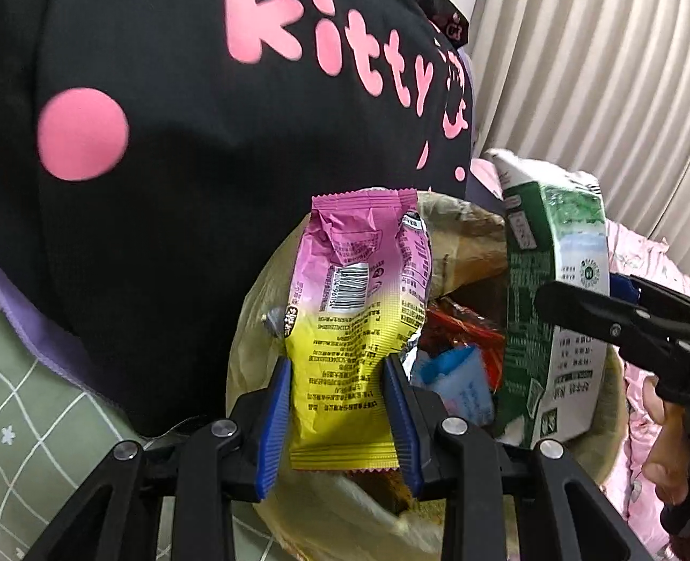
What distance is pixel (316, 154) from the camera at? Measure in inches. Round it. Estimated at 7 inches.
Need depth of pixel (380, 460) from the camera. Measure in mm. Maybe 108 millimeters.
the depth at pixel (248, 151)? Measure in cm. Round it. Its depth is about 14 centimeters.
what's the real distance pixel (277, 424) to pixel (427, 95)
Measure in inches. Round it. roughly 14 inches
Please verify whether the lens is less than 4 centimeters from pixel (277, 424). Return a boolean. False
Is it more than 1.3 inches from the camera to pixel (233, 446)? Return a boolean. True
